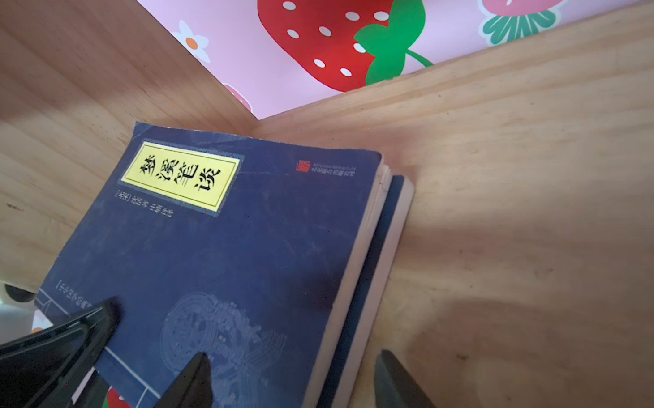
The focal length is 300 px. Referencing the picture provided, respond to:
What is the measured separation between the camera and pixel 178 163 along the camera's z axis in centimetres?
17.6

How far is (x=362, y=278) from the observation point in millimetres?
123

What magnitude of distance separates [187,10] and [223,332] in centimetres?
40.4

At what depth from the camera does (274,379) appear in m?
0.11

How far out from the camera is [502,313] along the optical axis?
0.331ft

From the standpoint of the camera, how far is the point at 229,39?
393 mm

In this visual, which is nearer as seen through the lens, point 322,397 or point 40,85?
point 322,397

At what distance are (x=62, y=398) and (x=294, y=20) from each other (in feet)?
1.22

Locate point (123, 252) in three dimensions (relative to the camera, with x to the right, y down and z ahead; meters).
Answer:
(-0.117, 0.026, 0.160)

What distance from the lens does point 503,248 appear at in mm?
110

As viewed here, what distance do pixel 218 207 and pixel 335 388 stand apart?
9.4 cm

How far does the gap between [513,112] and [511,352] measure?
87 millimetres

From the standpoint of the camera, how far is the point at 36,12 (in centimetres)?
17.1

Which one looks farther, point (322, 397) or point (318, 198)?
point (318, 198)

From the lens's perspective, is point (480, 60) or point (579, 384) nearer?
point (579, 384)

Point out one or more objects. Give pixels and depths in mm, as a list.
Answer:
- yellow label (182, 176): 170 mm

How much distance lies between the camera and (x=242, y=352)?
0.374ft

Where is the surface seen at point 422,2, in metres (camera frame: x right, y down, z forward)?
(0.090, -0.183, 0.302)
